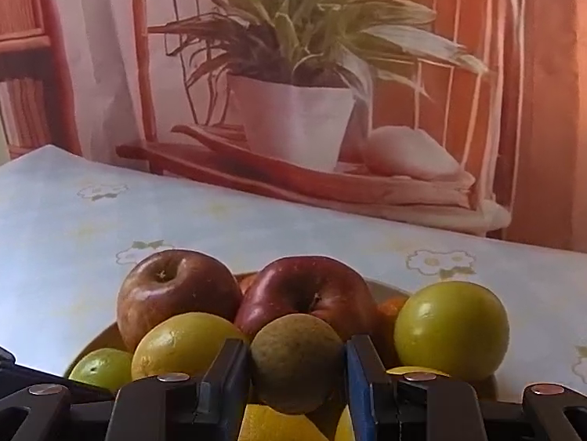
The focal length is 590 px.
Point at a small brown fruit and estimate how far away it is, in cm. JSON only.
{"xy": [299, 361], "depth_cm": 13.1}
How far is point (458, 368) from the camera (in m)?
0.215
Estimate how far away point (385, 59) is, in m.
0.485
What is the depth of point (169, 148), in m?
0.671
